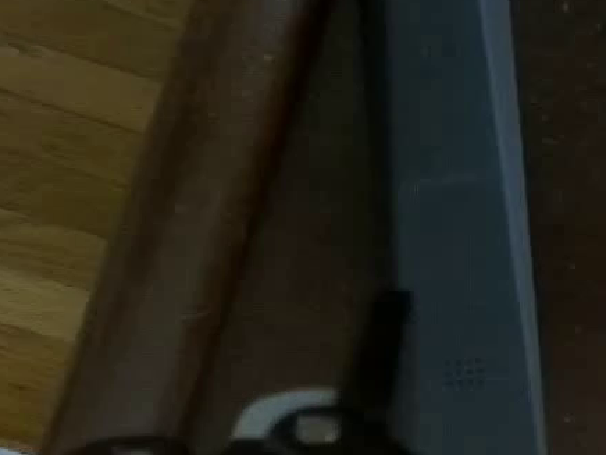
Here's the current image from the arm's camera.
From the viewpoint of this photo, the remote at pixel <462, 176> is 29.0 centimeters away.
Looking through the camera, the spot at <300, 209> is about 32.2 centimeters away.
Along the camera's viewing axis, the spot at <228, 326> is 32.7 centimeters out.
The estimated depth of the spot at <167, 226> from the camera is 30.3 centimeters.
The range from the camera to the spot at <430, 99> is 29.1 centimeters.
The spot at <605, 181> lies at roughly 30.9 centimeters from the camera.
Of the spot at <325, 450> and the spot at <56, 138>, the one sitting further away is the spot at <56, 138>.
